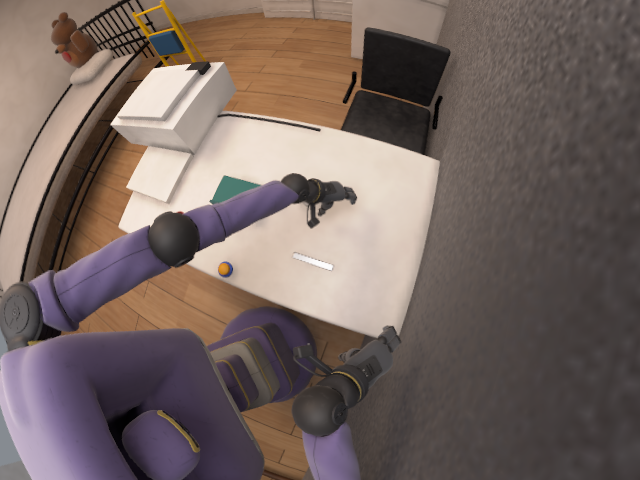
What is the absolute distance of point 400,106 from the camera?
1143 mm

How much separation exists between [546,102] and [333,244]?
25.79 inches

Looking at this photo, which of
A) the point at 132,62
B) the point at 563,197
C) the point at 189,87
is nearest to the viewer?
the point at 563,197

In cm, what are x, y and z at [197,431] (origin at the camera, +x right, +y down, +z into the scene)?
(-21.5, 33.6, 30.5)

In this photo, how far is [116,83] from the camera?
149.1 centimetres

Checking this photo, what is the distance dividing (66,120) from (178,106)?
2.332m

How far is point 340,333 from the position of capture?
4.544 ft

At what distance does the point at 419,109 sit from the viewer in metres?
1.133

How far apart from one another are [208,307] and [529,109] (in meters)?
1.740

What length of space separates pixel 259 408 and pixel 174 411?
1.269 meters

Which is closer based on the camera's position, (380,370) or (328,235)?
(380,370)

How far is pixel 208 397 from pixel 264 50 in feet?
9.608

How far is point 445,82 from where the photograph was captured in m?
0.943

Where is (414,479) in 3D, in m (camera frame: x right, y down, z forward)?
(0.144, 0.365, 0.230)

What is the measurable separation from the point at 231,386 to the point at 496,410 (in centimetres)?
72.4

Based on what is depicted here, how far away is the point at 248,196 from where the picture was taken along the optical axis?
18.22 inches

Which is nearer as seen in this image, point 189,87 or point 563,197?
point 563,197

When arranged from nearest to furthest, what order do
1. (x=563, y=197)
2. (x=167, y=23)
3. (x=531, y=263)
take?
(x=563, y=197) → (x=531, y=263) → (x=167, y=23)

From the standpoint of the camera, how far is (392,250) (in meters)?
0.743

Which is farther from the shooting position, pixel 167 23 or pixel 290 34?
pixel 167 23

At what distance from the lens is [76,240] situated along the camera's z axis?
170.1cm

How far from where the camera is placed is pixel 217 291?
149.2cm

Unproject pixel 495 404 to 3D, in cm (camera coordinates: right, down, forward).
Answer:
(19.6, 18.3, 18.3)
